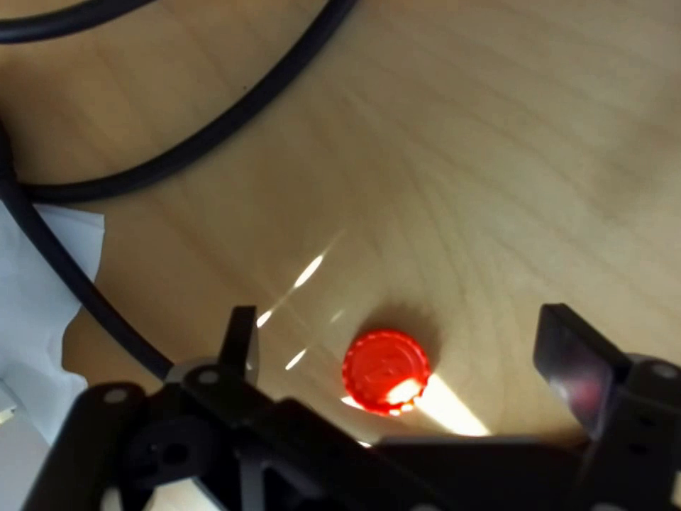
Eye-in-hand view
Q1. open gripper how much for the red cap (cm)?
A1. approximately 3.1 centimetres

Q2. What's the distance to the red cap from the camera position (cm)?
A2. approximately 18.7 centimetres

